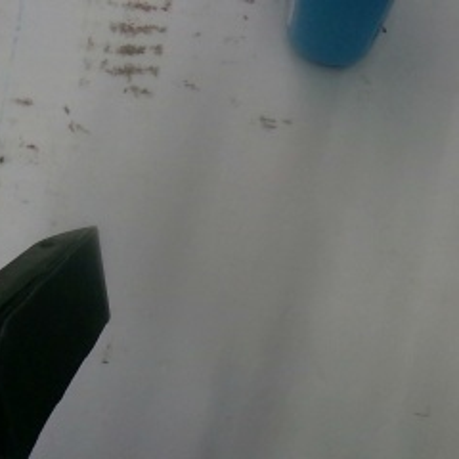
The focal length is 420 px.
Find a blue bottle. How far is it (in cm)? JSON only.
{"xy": [333, 25], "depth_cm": 17.9}
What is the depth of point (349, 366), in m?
0.21
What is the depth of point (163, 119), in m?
0.21
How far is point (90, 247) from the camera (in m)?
0.09
